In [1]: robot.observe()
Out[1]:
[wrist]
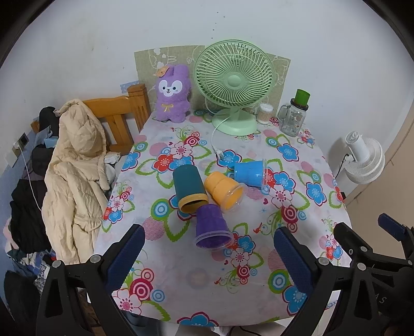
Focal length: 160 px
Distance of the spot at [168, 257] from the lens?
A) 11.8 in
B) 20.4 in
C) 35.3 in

A

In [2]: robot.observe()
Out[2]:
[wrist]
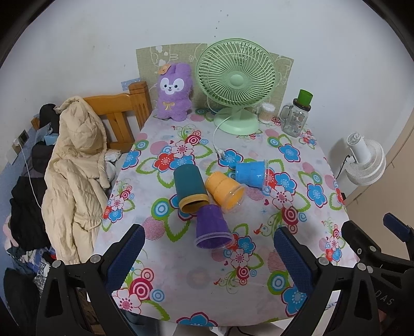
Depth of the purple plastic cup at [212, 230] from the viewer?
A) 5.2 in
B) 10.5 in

B

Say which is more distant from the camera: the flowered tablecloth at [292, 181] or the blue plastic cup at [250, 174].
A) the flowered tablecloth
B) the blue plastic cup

A

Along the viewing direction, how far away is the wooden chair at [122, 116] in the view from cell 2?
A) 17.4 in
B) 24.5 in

B

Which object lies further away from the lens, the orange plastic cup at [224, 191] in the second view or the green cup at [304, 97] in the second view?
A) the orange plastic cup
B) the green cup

B

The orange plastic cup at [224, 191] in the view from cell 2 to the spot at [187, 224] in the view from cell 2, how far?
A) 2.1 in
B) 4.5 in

B

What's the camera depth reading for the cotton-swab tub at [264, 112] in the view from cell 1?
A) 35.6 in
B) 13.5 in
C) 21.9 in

C

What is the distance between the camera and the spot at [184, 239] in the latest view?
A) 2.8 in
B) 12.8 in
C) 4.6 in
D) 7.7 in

B

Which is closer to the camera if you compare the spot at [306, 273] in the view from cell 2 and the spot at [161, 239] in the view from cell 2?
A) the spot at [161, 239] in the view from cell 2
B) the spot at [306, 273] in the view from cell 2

B

